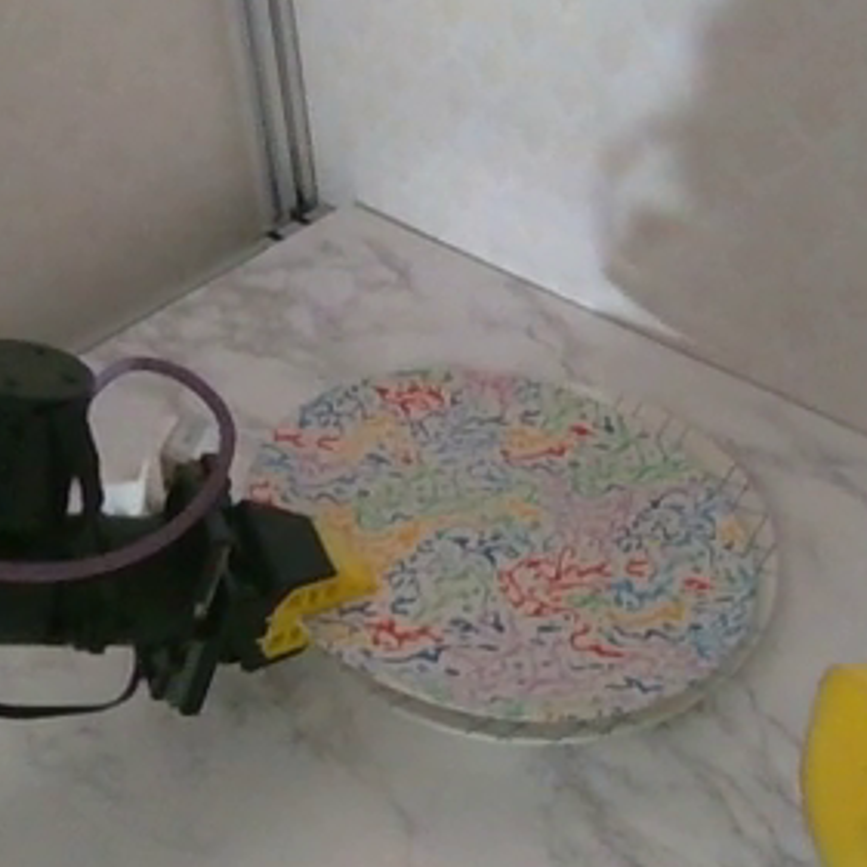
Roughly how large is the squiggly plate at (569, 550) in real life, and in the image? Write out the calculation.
Actual span ≈ 21.2 cm
Edge pixels: (340, 528), (769, 600)
Span in the image = √((769 - 340)² + (600 - 528)²) = 435 px
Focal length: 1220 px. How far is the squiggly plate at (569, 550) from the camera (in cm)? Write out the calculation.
Distance from the camera = focal length · actual span / span in the image = 1220 · 21.2 / 435 = 59.5 cm
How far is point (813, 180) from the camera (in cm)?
63.2
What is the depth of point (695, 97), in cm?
66.6
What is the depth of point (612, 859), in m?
0.496
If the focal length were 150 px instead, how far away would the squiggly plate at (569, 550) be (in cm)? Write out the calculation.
Distance from the camera = focal length · actual span / span in the image = 150 · 21.2 / 435 = 7.3 cm
